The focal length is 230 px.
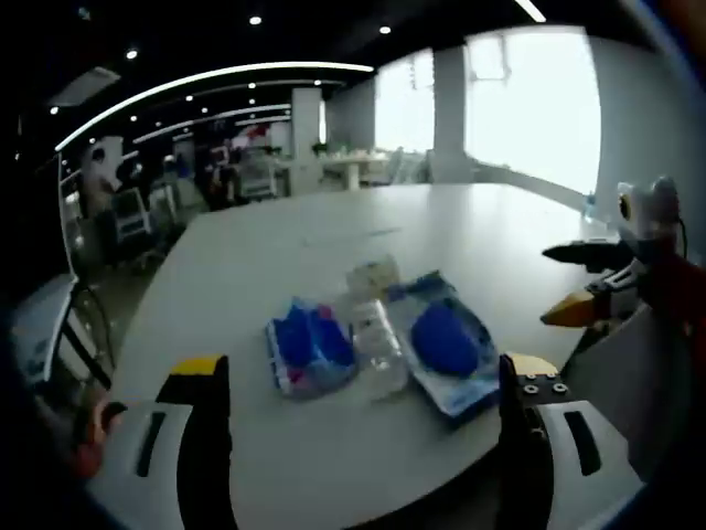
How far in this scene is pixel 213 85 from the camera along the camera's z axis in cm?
309.9

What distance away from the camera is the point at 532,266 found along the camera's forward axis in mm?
489

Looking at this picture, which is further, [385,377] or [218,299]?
[218,299]

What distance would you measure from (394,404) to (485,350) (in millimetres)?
141

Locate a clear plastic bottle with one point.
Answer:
[376, 338]

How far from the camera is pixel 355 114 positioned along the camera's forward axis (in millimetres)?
4604

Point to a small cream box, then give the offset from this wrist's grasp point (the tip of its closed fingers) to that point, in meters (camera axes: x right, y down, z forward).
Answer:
[373, 274], offset (0.020, -0.027, 0.255)

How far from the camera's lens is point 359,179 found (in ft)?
11.633

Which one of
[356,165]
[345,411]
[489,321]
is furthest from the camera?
[356,165]

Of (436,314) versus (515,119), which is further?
(515,119)

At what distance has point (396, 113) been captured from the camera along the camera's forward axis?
3.585 meters

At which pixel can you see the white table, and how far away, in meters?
[330, 226], 0.719 meters

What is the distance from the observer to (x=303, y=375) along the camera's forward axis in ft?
0.785

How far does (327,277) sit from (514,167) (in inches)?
100.67

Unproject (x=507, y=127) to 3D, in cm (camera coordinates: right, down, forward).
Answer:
(163.0, -148.4, 193.7)

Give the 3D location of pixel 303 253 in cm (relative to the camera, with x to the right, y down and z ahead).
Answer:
(-14.2, -1.6, 55.7)

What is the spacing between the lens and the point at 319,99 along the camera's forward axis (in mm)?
4702

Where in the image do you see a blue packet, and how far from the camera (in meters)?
[308,345], 0.260 meters

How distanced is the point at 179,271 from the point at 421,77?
4.050 meters

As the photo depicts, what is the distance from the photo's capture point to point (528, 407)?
5.4 centimetres

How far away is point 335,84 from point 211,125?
395.5cm
